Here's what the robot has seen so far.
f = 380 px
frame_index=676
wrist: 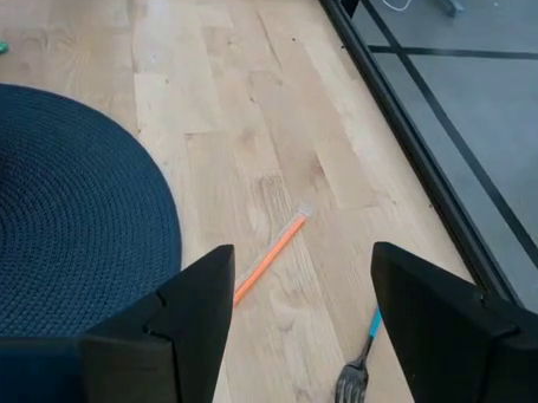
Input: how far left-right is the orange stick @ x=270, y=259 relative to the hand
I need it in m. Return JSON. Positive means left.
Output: {"left_m": 0.007}
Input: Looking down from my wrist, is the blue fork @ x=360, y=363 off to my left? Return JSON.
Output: {"result": false}
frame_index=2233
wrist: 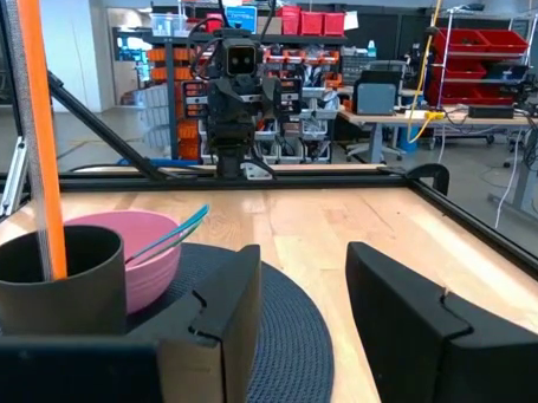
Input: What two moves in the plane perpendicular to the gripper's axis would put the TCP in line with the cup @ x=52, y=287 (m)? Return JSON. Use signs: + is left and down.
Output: {"left_m": 0.123, "down_m": 0.062}
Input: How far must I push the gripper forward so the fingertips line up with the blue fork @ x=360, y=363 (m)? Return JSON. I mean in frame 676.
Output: {"result_m": 0.141}
